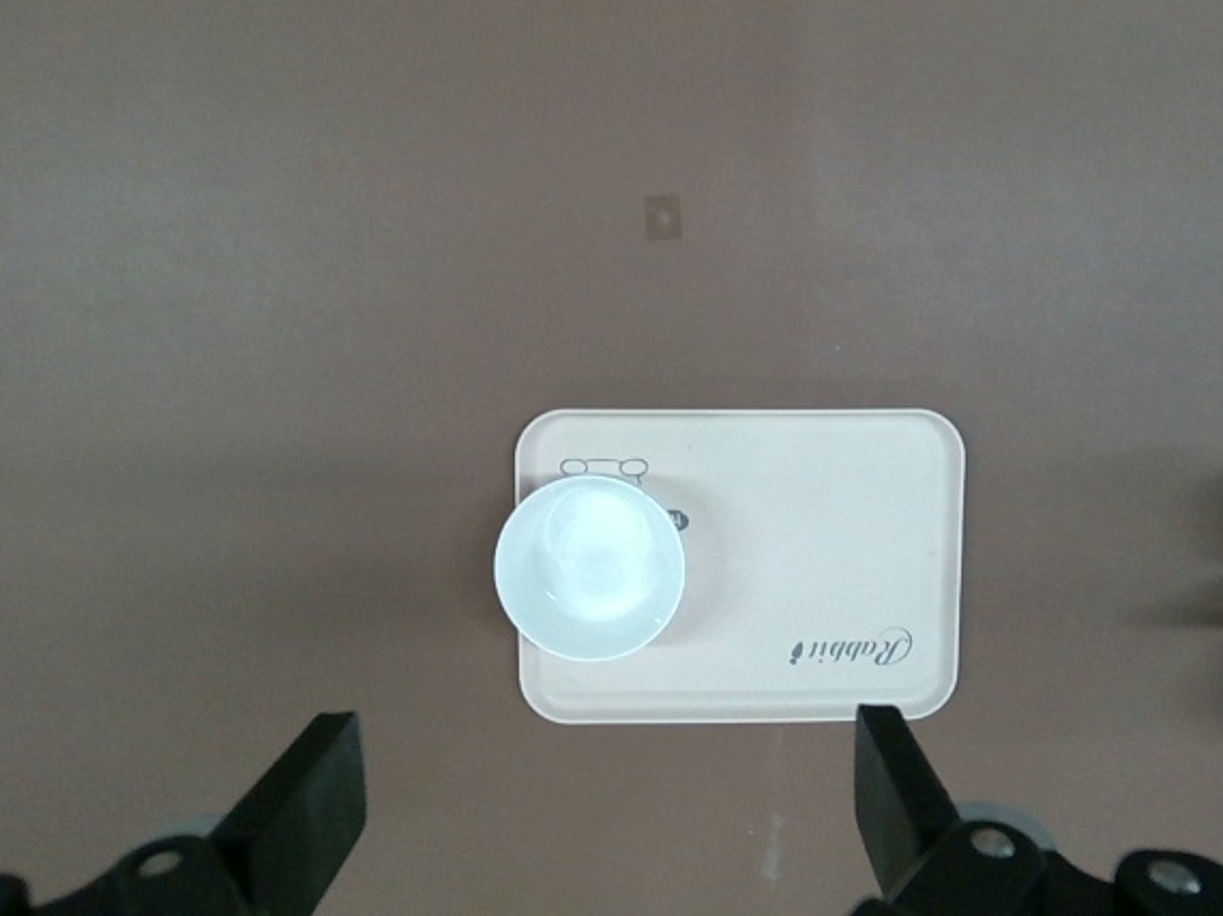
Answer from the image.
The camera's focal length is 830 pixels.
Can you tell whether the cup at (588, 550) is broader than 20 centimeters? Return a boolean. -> false
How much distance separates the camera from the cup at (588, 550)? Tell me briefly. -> The distance from the camera to the cup at (588, 550) is 56 centimeters.
